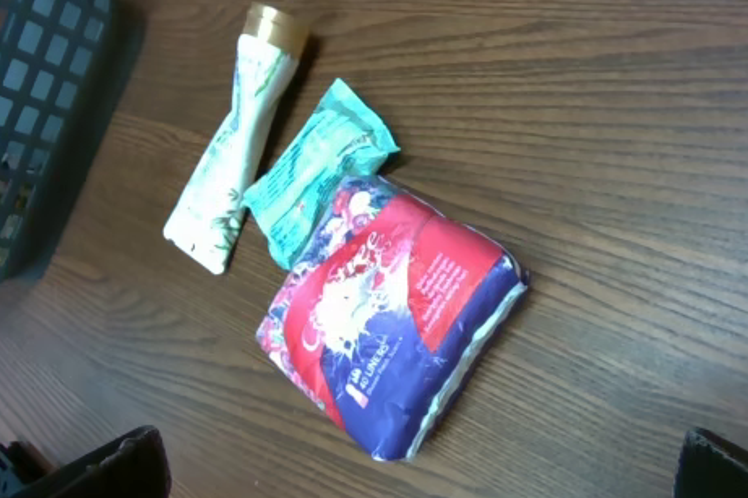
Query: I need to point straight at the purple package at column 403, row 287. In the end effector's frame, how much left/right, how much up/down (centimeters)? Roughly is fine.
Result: left: 1; down: 6
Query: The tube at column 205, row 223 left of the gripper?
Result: Yes
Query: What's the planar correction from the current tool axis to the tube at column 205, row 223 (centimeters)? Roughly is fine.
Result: left: 18; down: 8
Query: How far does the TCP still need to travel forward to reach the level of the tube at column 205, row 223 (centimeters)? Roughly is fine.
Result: 33
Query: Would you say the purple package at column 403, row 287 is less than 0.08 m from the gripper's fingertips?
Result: No
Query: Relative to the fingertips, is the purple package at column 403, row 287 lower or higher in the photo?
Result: Higher
